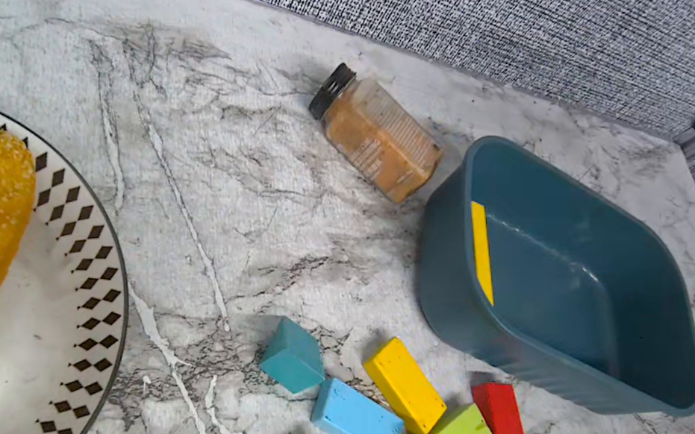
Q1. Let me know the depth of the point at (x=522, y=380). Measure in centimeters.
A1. About 40.8 cm.

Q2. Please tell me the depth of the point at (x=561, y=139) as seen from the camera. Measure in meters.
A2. About 0.616 m.

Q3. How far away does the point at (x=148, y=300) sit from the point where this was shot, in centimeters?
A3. About 27.3 cm.

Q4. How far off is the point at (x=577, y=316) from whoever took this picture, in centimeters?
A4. About 49.1 cm.

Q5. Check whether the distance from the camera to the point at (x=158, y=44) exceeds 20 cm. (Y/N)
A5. Y.

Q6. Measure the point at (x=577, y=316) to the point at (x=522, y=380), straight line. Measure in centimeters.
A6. About 11.3 cm.

